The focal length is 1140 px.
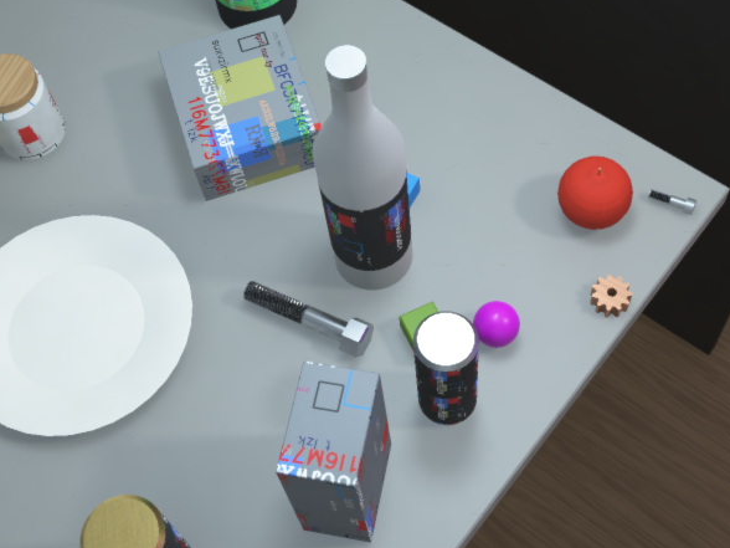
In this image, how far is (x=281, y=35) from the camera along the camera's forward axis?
1.156 meters

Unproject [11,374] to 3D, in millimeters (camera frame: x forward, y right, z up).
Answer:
(1066, -329, -94)

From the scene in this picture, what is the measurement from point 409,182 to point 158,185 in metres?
0.258

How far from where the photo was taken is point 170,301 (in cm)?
108.2

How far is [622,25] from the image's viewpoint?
1.505 meters

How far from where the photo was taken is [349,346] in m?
1.035

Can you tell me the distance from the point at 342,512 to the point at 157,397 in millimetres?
241

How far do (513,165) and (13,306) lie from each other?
20.01 inches

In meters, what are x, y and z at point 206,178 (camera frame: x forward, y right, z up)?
(1.110, -0.154, 0.093)

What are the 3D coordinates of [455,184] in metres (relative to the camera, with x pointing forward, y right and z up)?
(1.132, 0.090, 0.089)

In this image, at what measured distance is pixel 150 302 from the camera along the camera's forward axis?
1.089m

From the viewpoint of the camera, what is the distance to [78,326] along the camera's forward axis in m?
1.087

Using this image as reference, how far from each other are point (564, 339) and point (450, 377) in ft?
0.586

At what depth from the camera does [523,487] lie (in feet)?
6.408

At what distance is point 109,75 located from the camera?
1227 millimetres

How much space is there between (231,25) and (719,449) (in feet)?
3.913

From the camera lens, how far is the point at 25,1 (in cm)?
128.4
